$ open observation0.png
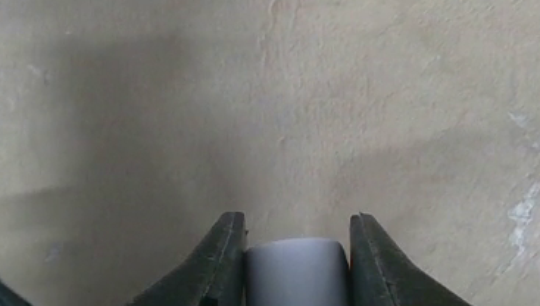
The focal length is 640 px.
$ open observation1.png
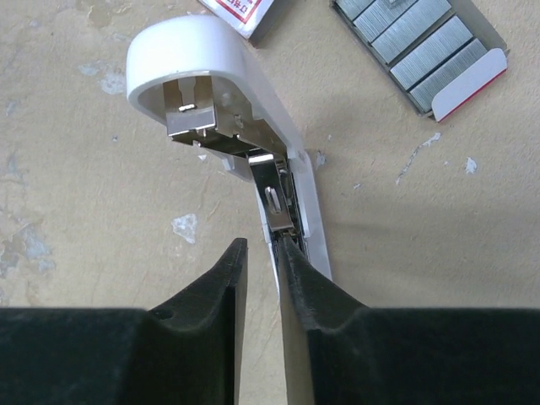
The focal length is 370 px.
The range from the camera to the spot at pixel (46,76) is 215 mm.
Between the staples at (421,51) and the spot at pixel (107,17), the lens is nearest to the staples at (421,51).
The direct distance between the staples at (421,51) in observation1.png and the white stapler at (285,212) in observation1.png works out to 94 mm.
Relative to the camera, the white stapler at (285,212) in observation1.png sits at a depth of 158 mm.
